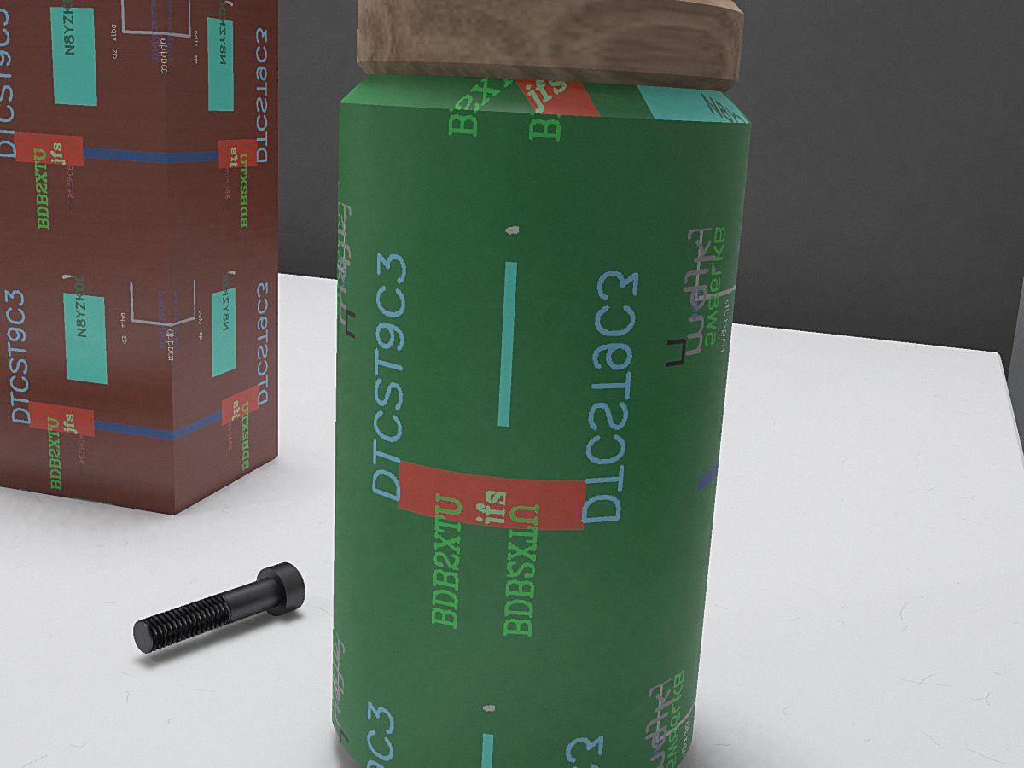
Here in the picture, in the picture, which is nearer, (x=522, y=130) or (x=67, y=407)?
(x=522, y=130)

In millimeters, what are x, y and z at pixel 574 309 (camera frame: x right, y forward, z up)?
(10, 180, 12)

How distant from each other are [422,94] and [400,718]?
0.355ft

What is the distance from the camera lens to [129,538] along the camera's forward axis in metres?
0.330

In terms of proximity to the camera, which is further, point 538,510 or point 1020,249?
point 1020,249

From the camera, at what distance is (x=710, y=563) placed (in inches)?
13.12

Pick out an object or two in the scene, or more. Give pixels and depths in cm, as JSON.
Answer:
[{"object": "bolt", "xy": [224, 608], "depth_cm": 27.1}]

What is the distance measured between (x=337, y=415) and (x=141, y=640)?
3.45 inches

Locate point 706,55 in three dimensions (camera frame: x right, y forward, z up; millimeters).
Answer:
(31, 183, 53)

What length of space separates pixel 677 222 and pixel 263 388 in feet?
0.787

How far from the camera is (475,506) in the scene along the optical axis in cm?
18.8

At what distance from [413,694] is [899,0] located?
0.628 metres

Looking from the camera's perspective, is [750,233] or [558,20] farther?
[750,233]

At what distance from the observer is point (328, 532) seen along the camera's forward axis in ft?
1.122

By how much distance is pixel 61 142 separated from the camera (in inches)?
13.06

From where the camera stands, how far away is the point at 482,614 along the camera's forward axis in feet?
0.631

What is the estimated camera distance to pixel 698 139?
0.596ft

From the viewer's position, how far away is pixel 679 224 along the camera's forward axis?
7.21 inches
